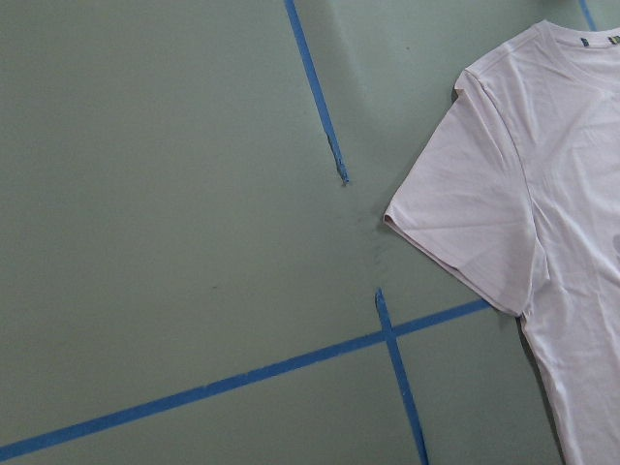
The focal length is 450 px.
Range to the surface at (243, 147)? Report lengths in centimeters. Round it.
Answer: 43 centimeters
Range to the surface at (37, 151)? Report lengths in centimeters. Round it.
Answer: 38 centimeters
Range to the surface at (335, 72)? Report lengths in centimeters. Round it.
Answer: 47 centimeters
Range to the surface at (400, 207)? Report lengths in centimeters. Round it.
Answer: 44 centimeters
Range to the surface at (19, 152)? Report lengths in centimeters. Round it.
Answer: 38 centimeters
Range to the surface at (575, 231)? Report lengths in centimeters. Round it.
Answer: 49 centimeters
